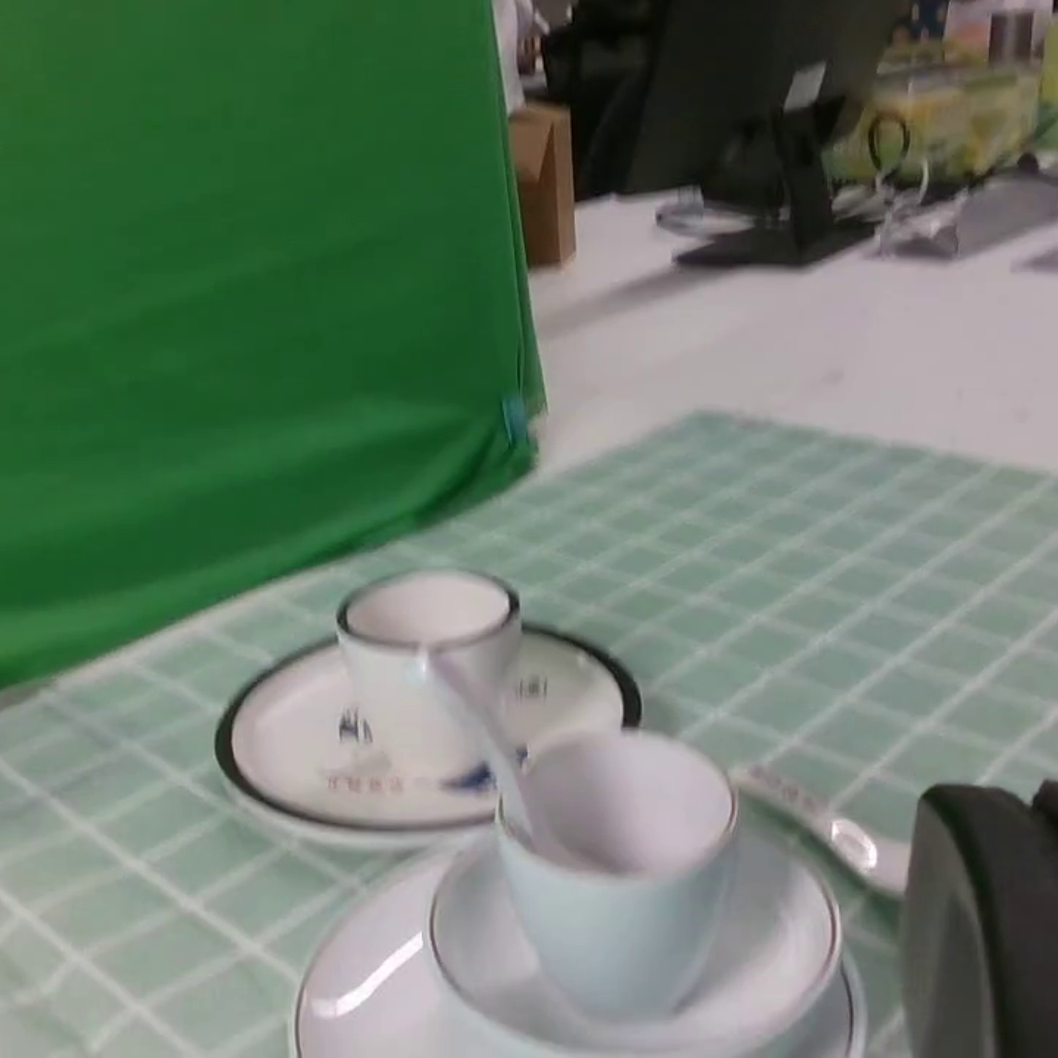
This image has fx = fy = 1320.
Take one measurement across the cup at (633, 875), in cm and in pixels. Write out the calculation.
True span ≈ 6.6 cm
Opposite edges: (504, 875), (731, 875)
Apparent span = 731 − 504 = 227 px
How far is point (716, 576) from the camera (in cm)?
75.6
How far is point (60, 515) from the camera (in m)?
0.691
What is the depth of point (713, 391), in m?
1.081
